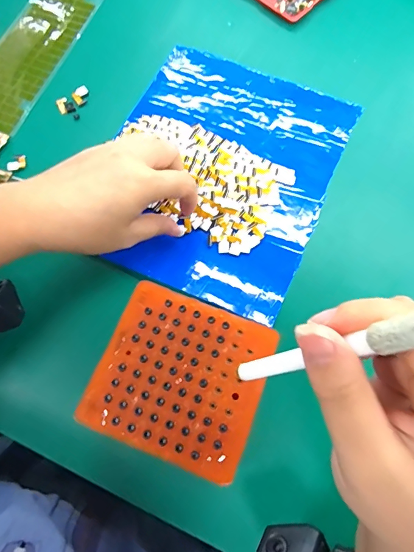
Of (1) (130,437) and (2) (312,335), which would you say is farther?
(1) (130,437)

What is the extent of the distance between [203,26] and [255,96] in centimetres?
10.8

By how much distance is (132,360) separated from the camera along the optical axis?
8.93 inches

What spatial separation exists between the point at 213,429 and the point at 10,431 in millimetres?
168

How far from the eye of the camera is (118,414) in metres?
0.22

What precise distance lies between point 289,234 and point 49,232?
0.599 ft

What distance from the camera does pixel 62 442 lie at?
297mm

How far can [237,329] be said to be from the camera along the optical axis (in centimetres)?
23.4

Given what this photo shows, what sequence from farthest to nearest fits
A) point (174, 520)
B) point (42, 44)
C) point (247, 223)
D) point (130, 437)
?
point (42, 44)
point (247, 223)
point (174, 520)
point (130, 437)

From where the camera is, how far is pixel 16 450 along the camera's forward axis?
1.163ft

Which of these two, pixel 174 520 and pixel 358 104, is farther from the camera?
pixel 358 104

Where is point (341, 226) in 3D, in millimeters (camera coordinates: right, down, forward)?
(112, -41, 328)

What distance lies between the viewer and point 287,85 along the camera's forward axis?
1.226 feet

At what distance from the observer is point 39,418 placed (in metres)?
0.30

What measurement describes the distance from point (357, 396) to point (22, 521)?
0.22 m

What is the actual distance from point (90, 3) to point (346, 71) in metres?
0.28

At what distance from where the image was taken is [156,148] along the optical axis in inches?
10.96

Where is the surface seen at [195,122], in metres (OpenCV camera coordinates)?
(-0.011, -0.142, 0.365)

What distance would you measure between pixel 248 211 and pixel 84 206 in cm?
14.2

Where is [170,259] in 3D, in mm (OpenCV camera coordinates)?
(-29, -13, 323)

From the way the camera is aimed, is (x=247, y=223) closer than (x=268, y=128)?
Yes

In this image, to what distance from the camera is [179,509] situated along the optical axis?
0.885 feet

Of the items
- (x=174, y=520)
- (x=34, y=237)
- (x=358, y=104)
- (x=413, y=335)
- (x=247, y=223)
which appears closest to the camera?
(x=413, y=335)
